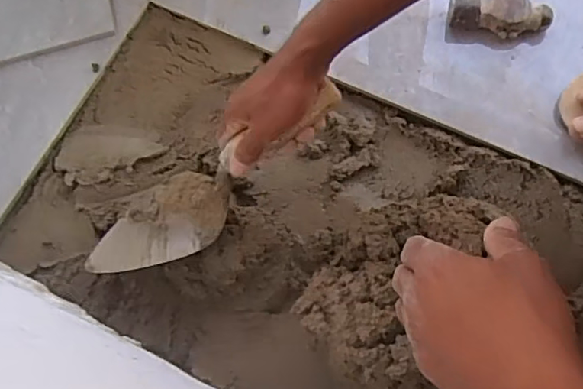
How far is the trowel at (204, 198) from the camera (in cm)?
55.5
